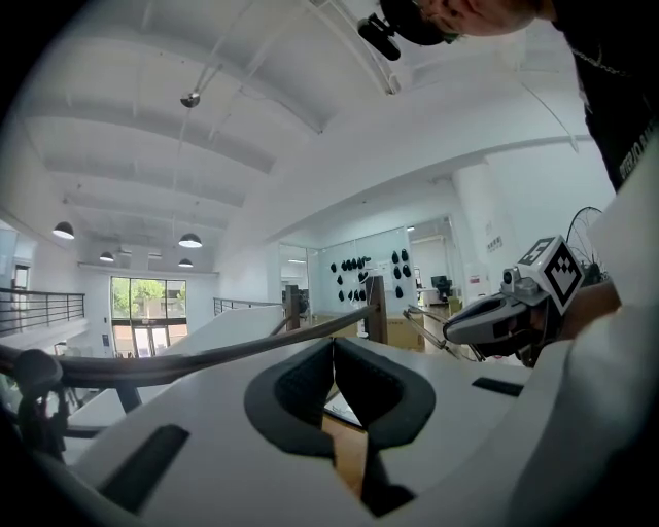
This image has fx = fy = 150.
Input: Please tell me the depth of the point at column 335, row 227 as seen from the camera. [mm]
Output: 4185
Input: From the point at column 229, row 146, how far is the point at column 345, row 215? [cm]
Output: 302.2
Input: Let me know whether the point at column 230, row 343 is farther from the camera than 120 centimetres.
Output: yep
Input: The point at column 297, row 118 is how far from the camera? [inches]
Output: 67.1
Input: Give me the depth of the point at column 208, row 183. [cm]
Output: 283.3
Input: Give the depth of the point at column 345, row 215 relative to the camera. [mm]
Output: 3983
